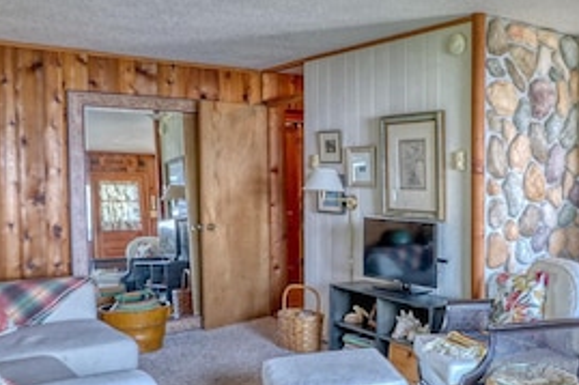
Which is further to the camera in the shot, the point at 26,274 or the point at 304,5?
the point at 26,274

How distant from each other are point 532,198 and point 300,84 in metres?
3.03

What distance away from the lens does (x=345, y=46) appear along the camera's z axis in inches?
199

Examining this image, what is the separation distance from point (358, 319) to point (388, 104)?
1.61 metres

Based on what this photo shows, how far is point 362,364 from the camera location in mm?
3185

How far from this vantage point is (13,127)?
5.58 metres

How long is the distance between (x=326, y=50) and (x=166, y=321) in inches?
107

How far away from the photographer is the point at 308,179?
527 cm

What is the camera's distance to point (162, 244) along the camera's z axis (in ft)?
21.3

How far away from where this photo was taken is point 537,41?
4216mm

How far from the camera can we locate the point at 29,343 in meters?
3.99

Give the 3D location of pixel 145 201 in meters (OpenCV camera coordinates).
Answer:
(-1.27, 0.08, 6.51)

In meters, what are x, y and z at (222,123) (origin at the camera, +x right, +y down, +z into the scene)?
(-0.55, -0.63, 6.19)

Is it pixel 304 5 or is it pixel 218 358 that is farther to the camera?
pixel 218 358

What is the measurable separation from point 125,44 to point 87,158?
1069 millimetres

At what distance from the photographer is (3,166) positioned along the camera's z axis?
18.2ft

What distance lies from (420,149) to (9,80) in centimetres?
321

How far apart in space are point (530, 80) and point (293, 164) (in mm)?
3025

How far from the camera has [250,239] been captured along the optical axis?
636cm

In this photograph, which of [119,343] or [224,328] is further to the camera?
[224,328]

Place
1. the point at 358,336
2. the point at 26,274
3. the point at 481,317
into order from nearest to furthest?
1. the point at 481,317
2. the point at 358,336
3. the point at 26,274

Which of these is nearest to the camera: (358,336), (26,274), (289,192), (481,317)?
(481,317)

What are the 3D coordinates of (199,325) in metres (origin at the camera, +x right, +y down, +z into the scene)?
(-0.75, 1.21, 6.15)
